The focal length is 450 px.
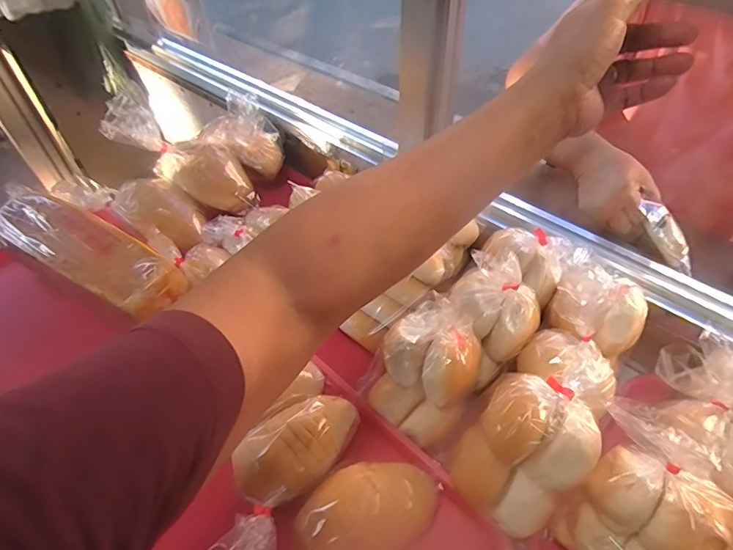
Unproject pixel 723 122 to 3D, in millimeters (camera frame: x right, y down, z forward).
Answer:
(524, -223, 659)

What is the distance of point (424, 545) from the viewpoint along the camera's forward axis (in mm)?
463

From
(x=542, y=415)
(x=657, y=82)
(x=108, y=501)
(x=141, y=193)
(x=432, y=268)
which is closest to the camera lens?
(x=108, y=501)

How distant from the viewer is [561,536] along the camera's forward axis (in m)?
0.442

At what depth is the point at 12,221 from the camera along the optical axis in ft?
2.144

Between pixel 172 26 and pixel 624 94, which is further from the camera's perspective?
pixel 172 26

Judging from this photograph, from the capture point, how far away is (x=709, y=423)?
428 millimetres

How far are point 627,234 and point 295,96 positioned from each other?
2.380 ft

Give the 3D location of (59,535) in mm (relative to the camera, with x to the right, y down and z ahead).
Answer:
(-108, 91, 158)

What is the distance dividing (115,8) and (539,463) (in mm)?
1234

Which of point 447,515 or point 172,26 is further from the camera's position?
point 172,26

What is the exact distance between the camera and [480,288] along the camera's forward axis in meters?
0.507

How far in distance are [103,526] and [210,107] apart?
3.090 feet

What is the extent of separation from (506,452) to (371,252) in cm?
26.5

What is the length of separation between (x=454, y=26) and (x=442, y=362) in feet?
1.277

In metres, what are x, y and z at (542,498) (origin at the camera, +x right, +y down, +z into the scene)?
(0.162, 0.205, 0.413)

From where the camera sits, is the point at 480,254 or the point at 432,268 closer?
the point at 480,254

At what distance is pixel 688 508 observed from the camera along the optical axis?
37.1cm

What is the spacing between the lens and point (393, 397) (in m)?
0.493

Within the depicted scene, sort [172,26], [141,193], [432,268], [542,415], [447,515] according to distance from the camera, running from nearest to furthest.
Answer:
[542,415] < [447,515] < [432,268] < [141,193] < [172,26]

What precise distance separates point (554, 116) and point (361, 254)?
0.519 ft

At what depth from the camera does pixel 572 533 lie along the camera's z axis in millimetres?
435

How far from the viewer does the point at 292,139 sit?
0.837m
